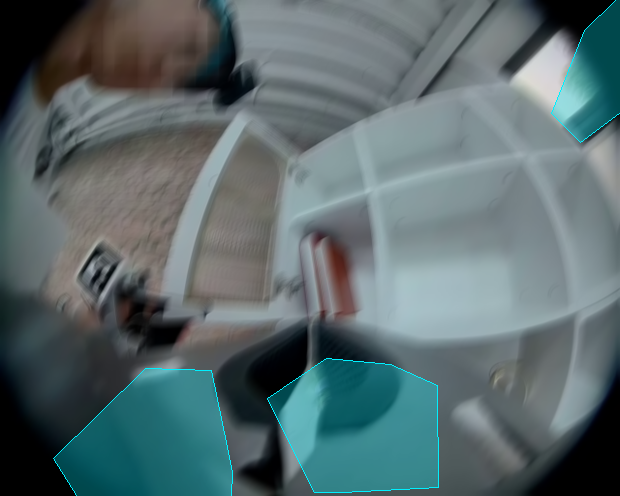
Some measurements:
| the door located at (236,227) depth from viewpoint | 13.6 inches. |
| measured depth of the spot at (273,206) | 17.6 inches. |
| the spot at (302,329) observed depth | 3.9 inches. |
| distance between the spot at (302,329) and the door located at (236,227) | 12.8 inches. |
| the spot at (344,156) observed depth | 21.6 inches. |
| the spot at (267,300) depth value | 14.7 inches. |
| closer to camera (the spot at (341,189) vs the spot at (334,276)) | The spot at (334,276). |
